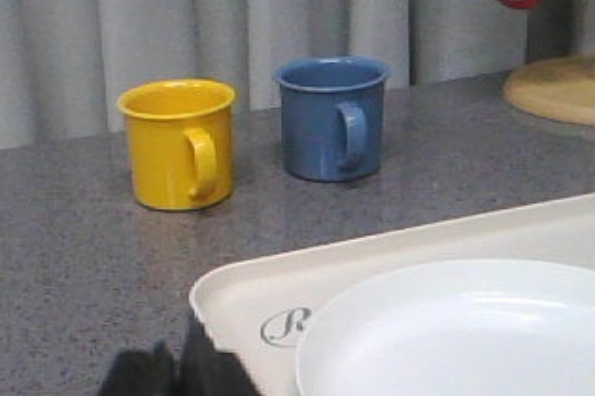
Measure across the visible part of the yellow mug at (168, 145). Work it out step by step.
Real size ≈ 6.7 cm
Edges: (129, 145), (231, 145)
Size in pixels = 231 − 129 = 102 px
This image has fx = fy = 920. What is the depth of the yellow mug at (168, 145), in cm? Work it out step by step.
Distance = focal length × real size / size in pixels = 920 × 6.7 / 102 = 60.4 cm
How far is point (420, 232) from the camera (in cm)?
52.7
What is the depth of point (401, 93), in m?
0.814
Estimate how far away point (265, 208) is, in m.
0.605
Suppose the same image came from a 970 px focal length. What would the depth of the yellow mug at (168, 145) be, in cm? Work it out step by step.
Distance = focal length × real size / size in pixels = 970 × 6.7 / 102 = 63.7 cm
